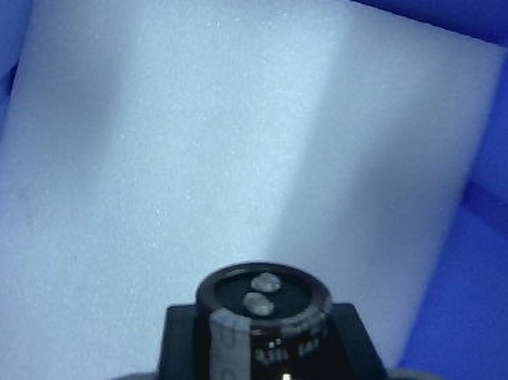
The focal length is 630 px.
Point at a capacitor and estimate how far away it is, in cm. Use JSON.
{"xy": [262, 310], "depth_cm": 13.7}
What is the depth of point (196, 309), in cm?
14.2
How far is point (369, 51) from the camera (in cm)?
25.2
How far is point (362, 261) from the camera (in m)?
0.271
